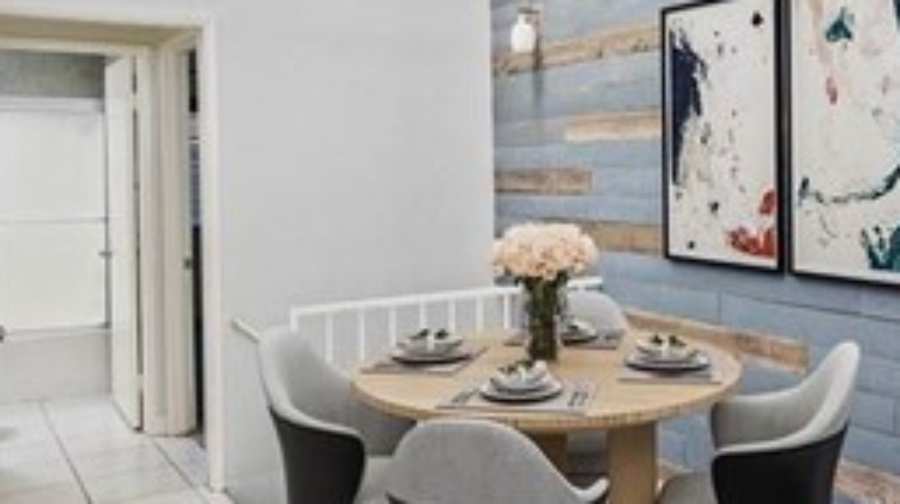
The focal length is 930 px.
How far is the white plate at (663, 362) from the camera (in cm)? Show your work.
Opposite edges: (625, 362), (710, 363)
True span ≈ 24.8 cm
Apparent span = √((710 - 625)² + (363 - 362)²) = 85 px
Distance = focal length · true span / apparent span = 930 · 24.8 / 85 = 271.3 cm
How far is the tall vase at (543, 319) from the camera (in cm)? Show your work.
Opposite edges: (543, 277), (543, 361)
True span ≈ 26.2 cm
Apparent span = 361 - 277 = 84 px
Distance = focal length · true span / apparent span = 930 · 26.2 / 84 = 290.1 cm
